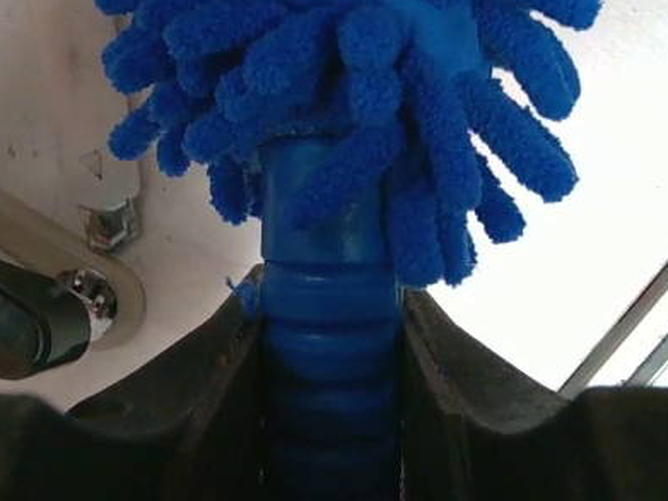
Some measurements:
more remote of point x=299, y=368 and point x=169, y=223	Point x=169, y=223
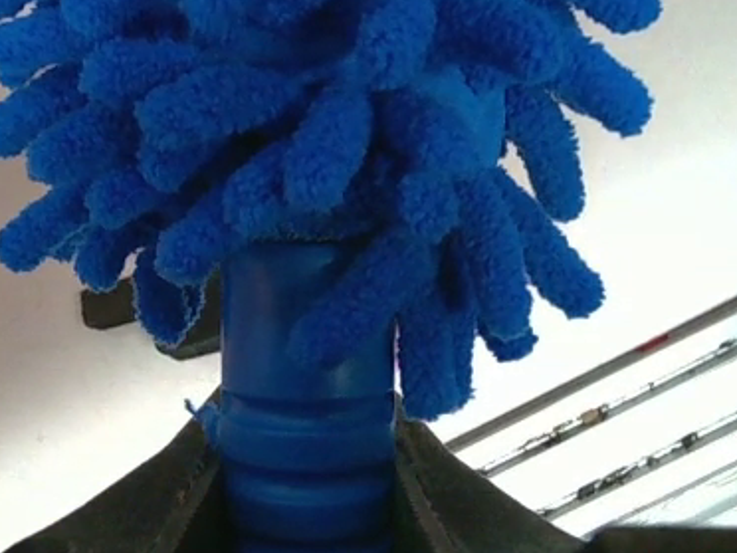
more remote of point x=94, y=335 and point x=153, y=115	Point x=94, y=335
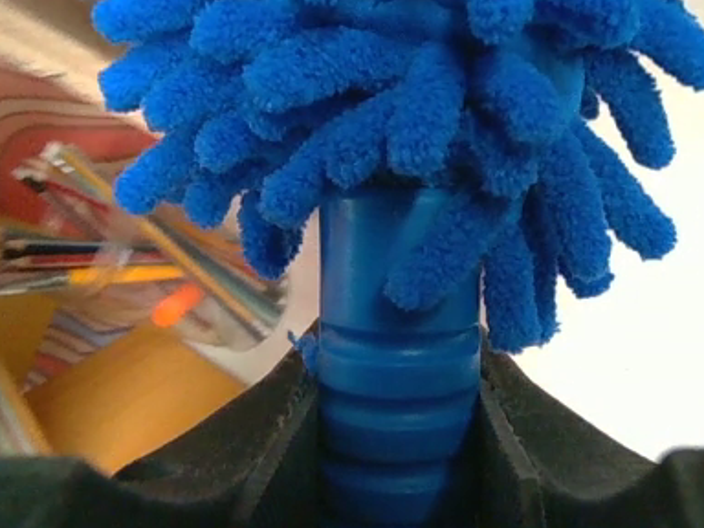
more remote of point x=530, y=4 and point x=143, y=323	Point x=143, y=323
